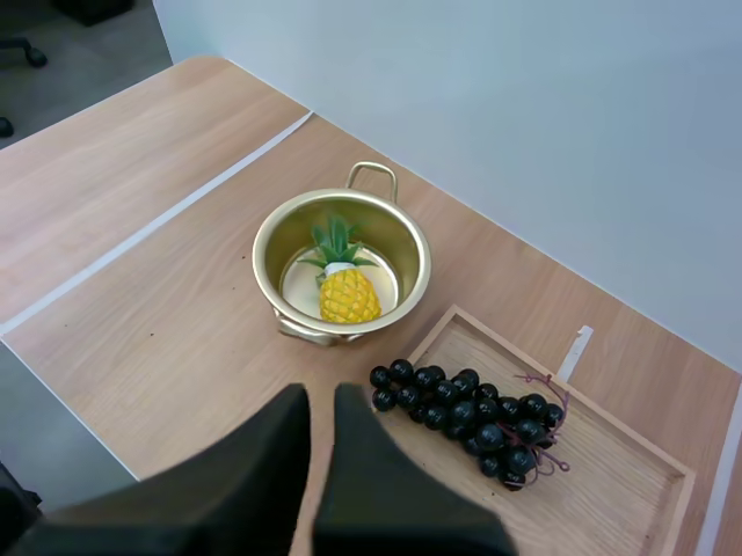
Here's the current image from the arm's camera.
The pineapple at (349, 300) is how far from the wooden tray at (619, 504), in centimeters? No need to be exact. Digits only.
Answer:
29
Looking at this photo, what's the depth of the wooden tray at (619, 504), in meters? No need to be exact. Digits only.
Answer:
0.39
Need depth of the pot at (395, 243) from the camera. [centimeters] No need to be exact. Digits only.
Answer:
47
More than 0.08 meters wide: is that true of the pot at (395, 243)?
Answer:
yes
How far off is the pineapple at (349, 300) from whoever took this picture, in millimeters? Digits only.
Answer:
410
